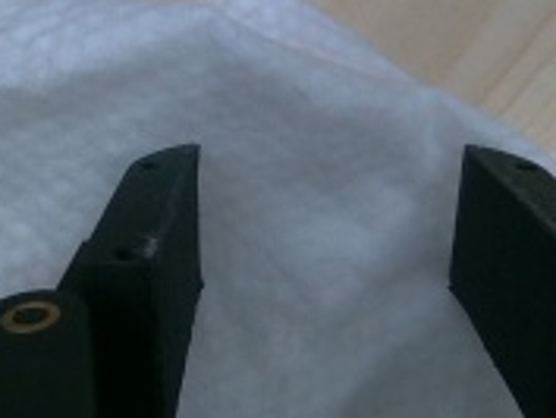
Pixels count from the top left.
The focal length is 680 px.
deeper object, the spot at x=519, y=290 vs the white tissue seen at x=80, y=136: white tissue seen at x=80, y=136
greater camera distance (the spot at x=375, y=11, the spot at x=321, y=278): spot at x=375, y=11
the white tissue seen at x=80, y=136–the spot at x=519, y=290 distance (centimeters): 7.0
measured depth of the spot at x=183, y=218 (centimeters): 8.7
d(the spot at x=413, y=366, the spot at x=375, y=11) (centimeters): 6.8
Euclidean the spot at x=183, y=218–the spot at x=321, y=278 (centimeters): 2.3
